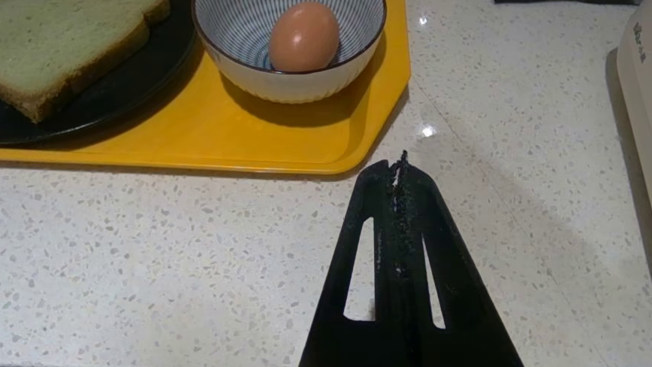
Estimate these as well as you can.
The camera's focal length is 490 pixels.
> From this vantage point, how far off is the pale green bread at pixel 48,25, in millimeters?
323 millimeters.
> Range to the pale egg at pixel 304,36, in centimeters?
About 30.0 centimeters from the camera.
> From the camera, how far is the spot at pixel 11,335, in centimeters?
Estimated at 25.0 centimeters.
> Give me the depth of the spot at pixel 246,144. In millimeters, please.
It's about 313 millimeters away.
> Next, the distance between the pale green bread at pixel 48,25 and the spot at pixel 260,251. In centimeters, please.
About 20.5 centimeters apart.
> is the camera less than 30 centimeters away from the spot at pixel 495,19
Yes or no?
no
